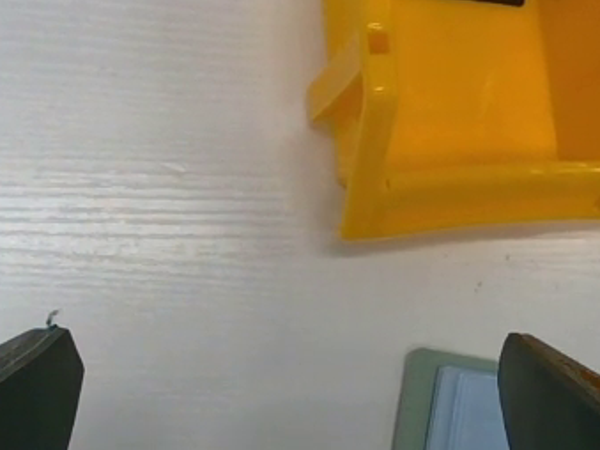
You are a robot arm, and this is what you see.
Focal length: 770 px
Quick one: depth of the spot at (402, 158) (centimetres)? 30.8 centimetres, roughly.
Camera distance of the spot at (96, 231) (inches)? Maybe 11.0 inches.
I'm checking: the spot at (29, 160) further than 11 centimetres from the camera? Yes
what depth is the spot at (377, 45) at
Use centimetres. 23.2 centimetres or so.
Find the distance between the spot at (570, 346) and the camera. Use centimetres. It's 31.9 centimetres away.
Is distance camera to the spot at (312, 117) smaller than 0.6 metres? Yes
